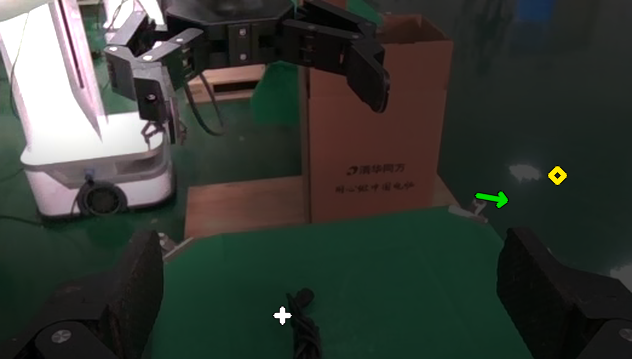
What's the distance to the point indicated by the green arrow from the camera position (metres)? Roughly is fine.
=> 2.0
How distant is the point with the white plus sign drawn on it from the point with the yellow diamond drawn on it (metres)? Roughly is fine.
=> 1.8
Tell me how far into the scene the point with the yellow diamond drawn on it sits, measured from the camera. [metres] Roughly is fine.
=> 2.2
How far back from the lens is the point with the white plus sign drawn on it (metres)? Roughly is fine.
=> 0.8
